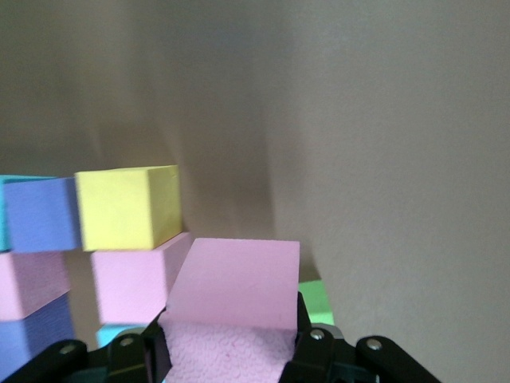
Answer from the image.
object width the yellow block at 130,207: 3.2 inches.
distance the yellow block at 130,207 to the pink block at 34,279: 5.4 inches.
proximity winner the yellow block at 130,207 vs the pink block at 34,279: The yellow block.
the bright pink foam cube at 234,282 depth (from camera): 5.5 inches.
